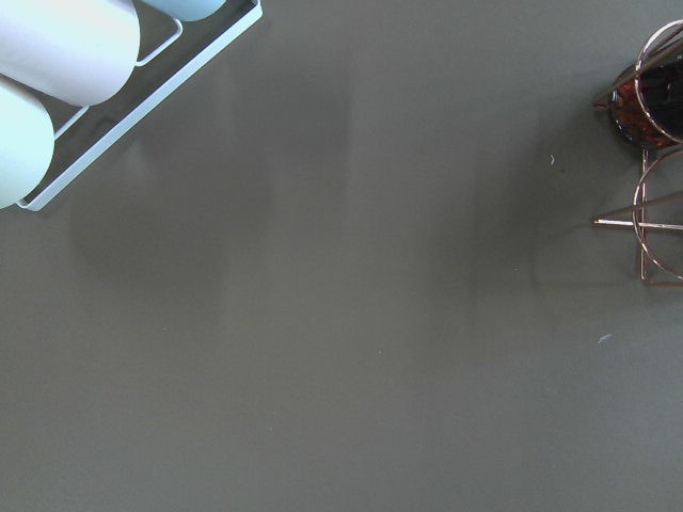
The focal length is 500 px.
> What's the distance between the point at (x=639, y=402) and the point at (x=456, y=237) (millimeters)? Leave out the unit.
183
> I'd like the distance from the camera to the point at (x=650, y=53). [millimeters] Leave out the unit.
351
> How far would I have to move to get from the point at (x=75, y=303) to the point at (x=169, y=428) in a straight line (millimeters)? Leave out the unit.
114
> Report the depth value at the point at (x=456, y=237). [millimeters] Leave out the unit.
373
> What is the distance between the camera and the point at (x=96, y=297) (millimeters)? Leave out the unit.
364
> What's the depth of the point at (x=634, y=226) in this frame (millimeters)? Leave out the unit.
370
